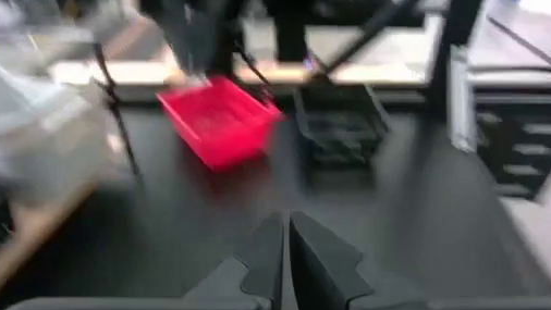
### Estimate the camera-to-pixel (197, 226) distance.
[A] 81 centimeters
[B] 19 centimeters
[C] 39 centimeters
[C]

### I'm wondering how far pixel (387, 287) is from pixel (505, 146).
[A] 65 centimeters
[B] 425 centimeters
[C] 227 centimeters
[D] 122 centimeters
[A]

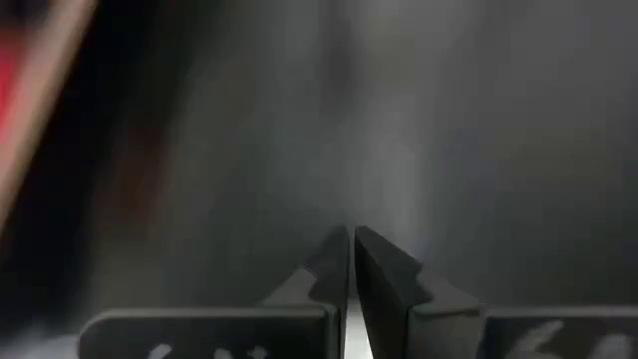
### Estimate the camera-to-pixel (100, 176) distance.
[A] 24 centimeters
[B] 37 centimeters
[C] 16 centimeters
[A]

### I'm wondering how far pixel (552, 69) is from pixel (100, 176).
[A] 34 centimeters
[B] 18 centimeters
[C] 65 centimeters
[A]

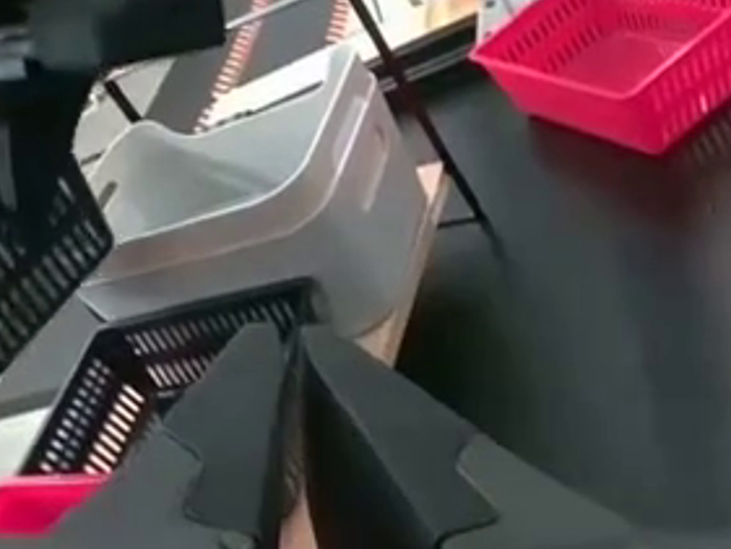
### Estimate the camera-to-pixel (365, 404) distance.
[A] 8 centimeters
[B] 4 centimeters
[A]

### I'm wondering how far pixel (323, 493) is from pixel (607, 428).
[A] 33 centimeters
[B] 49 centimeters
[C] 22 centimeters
[A]

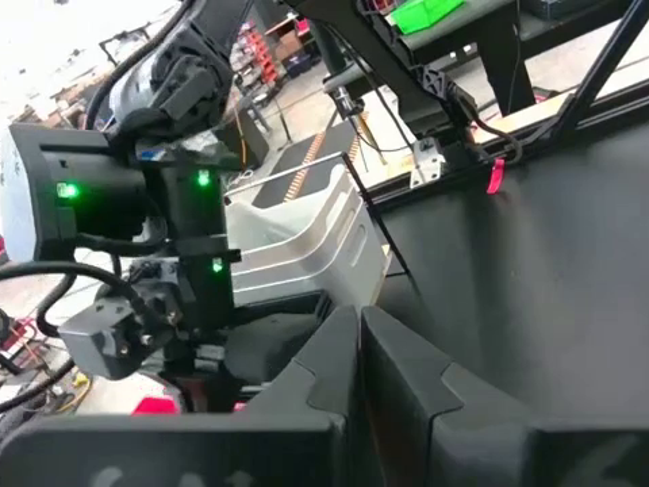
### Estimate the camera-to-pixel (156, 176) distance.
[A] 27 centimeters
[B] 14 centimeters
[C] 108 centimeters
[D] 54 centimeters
[A]

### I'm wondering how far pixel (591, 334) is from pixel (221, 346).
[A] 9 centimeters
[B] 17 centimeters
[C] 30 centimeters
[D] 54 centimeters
[C]

